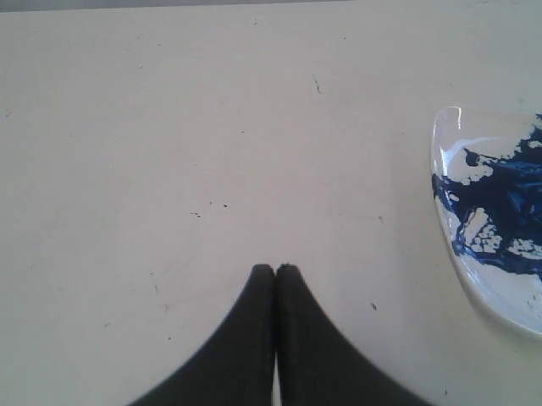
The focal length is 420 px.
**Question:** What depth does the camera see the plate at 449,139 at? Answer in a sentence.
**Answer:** From the lens, the plate at 449,139 is about 14.1 in away.

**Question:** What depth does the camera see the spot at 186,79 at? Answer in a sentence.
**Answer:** From the lens, the spot at 186,79 is about 17.3 in away.

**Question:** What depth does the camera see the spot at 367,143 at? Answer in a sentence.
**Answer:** From the lens, the spot at 367,143 is about 14.4 in away.

